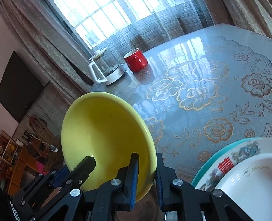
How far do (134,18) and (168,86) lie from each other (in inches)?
36.29

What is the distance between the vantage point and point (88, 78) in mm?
1047

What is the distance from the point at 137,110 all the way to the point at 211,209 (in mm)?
336

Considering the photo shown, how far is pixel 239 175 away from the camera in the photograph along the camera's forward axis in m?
0.11

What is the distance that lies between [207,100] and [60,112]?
159.7cm

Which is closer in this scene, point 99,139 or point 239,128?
point 99,139

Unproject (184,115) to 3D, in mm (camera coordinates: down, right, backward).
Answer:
(10, 105, -275)

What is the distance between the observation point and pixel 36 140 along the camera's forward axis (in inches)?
63.92

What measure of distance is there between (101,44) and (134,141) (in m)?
1.03

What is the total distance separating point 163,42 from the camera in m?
0.93

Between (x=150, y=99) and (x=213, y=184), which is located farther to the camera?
(x=150, y=99)

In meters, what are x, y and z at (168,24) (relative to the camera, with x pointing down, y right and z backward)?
(-0.667, 0.231, -0.831)

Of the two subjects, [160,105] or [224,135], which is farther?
[160,105]

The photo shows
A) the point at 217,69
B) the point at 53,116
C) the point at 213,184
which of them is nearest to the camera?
the point at 213,184

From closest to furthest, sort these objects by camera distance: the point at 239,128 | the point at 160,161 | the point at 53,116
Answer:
1. the point at 160,161
2. the point at 239,128
3. the point at 53,116

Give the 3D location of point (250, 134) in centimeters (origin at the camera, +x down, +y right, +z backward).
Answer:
(3.7, 19.6, -15.9)

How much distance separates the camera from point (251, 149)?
118mm

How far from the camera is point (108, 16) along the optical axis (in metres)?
1.04

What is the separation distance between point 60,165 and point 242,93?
157.0cm

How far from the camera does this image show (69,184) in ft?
0.34

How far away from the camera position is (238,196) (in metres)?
0.10

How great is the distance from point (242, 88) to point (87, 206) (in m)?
0.34

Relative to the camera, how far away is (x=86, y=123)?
0.15m
